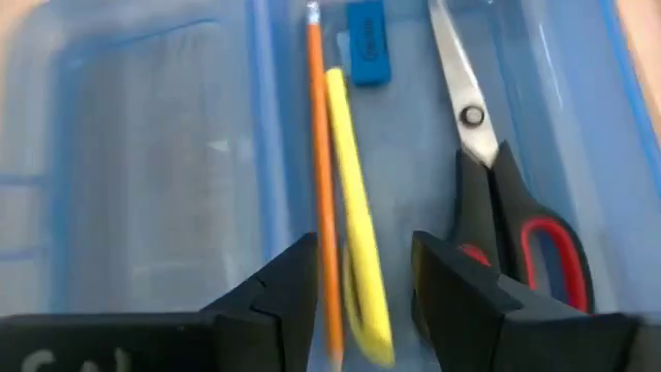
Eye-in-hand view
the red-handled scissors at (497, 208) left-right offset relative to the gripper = 6 centimeters to the right
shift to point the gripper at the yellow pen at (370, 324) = 0 centimeters to the right; 4 centimeters down
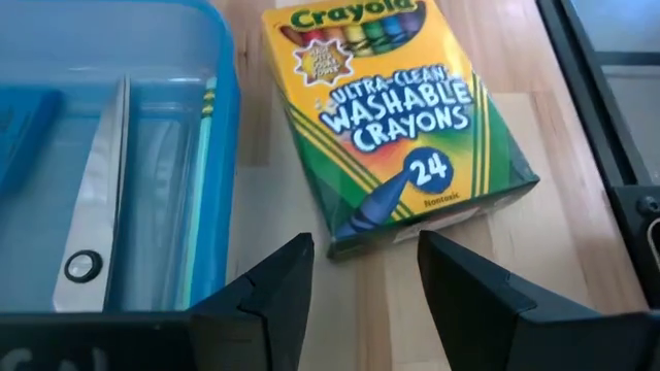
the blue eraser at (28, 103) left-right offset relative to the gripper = 13 centimeters to the left
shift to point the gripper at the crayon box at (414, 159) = 2 centimeters to the right; 3 centimeters up
